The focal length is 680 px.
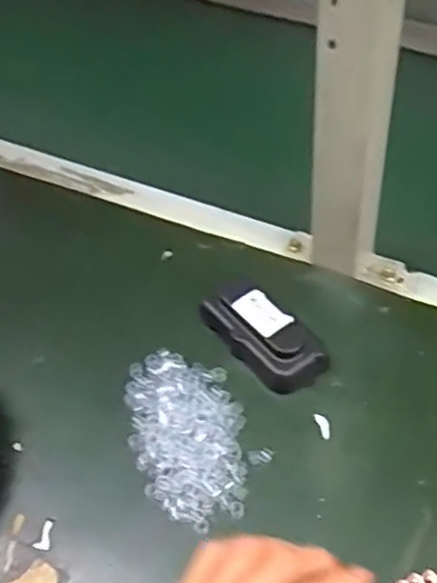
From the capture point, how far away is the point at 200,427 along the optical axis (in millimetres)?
462

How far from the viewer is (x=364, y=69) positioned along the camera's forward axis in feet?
1.433

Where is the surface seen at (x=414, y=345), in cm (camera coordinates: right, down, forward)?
(14.8, 4.0, 49.9)

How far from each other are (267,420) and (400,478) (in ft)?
0.332

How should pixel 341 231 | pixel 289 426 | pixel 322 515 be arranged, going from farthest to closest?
pixel 341 231 > pixel 289 426 > pixel 322 515

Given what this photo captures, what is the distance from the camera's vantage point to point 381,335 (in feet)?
1.669

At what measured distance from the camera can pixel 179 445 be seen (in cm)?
45.4

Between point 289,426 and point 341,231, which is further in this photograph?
point 341,231

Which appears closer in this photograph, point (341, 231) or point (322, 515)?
point (322, 515)

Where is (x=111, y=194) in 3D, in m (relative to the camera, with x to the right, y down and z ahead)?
(-0.094, -0.083, 0.655)

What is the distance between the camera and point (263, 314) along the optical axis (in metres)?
0.505

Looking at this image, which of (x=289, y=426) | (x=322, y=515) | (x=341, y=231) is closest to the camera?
(x=322, y=515)

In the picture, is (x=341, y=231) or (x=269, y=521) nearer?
(x=269, y=521)

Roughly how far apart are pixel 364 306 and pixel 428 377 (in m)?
0.081

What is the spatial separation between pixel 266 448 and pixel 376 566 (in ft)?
0.357

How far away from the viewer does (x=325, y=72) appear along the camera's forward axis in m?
0.451

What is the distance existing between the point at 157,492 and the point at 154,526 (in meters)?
0.023

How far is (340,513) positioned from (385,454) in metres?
0.054

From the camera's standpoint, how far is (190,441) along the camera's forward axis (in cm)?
45.5

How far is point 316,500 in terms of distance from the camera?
0.427m

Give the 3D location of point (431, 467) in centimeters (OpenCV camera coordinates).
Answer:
(14.4, 11.8, 43.3)

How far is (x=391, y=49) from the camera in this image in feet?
1.449

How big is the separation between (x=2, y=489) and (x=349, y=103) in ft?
1.113
